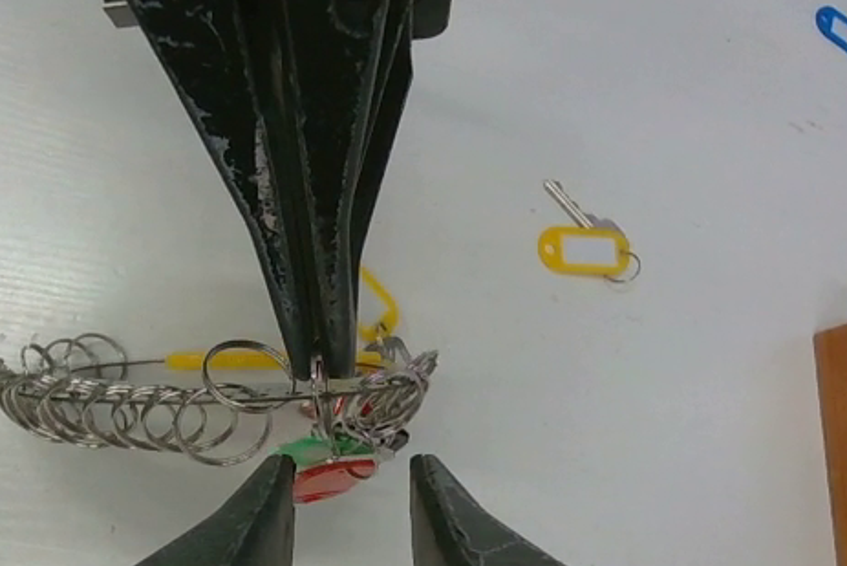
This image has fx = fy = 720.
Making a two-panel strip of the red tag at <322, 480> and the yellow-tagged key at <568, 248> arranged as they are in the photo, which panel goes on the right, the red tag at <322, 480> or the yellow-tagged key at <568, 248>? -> The yellow-tagged key.
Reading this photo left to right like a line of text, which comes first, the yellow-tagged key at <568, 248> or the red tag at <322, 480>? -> The red tag.
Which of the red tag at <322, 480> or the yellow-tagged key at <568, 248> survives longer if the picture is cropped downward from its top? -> The red tag.
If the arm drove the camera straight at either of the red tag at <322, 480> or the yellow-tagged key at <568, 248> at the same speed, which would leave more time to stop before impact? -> The yellow-tagged key.
